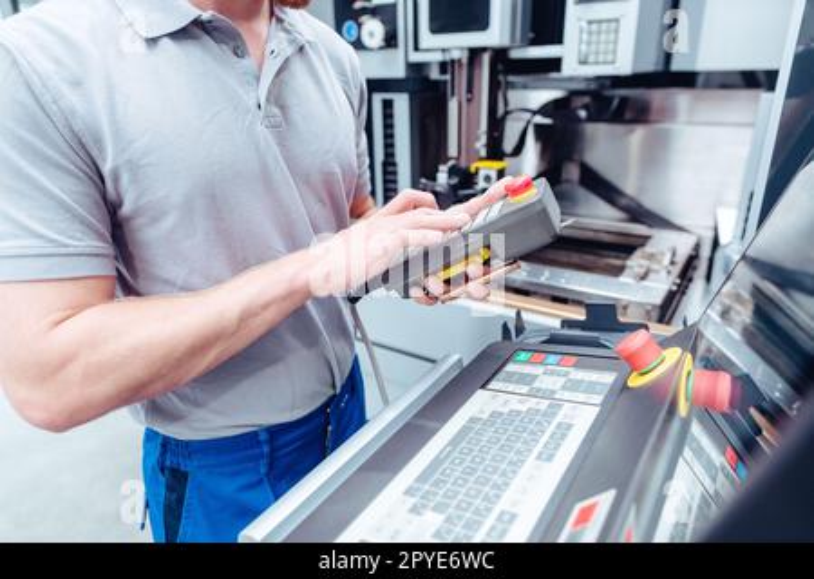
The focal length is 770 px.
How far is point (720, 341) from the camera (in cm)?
78.1
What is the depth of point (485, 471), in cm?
66.6
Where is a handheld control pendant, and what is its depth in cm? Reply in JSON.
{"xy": [480, 241], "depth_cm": 87.8}
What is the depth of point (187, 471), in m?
0.989
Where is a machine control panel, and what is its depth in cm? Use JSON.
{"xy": [494, 458], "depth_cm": 68.0}
